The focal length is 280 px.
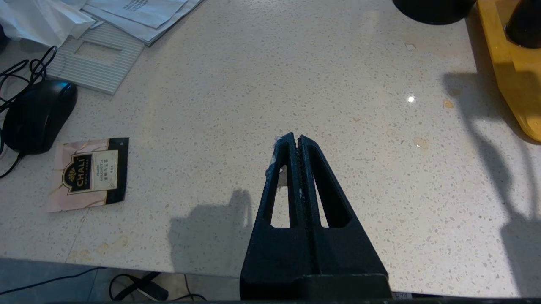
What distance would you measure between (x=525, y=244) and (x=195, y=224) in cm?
37.1

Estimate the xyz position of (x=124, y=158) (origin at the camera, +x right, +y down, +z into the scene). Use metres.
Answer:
(-0.183, 0.005, 0.346)

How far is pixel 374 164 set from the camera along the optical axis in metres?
0.344

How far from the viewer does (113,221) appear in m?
0.319

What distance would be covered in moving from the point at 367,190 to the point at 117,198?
299 millimetres

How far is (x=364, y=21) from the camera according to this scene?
0.443 meters

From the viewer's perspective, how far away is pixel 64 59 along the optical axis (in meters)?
0.405

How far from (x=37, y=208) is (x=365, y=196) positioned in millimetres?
391

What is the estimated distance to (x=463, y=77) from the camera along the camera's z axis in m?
0.395

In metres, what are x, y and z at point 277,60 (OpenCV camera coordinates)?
(0.010, -0.140, 0.411)

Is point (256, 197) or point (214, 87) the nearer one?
point (256, 197)

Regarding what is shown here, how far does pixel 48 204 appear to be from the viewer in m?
0.328

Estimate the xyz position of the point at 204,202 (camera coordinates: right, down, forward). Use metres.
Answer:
(-0.078, 0.057, 0.327)

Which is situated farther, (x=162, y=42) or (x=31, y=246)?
(x=162, y=42)

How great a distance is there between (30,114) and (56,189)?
0.109 m

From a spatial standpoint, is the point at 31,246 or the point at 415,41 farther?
the point at 415,41

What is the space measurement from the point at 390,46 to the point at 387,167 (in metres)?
0.203

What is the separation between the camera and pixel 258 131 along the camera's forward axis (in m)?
0.363

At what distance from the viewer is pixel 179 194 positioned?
330 millimetres

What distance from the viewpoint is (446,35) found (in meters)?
0.428

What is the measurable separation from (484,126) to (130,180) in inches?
18.16
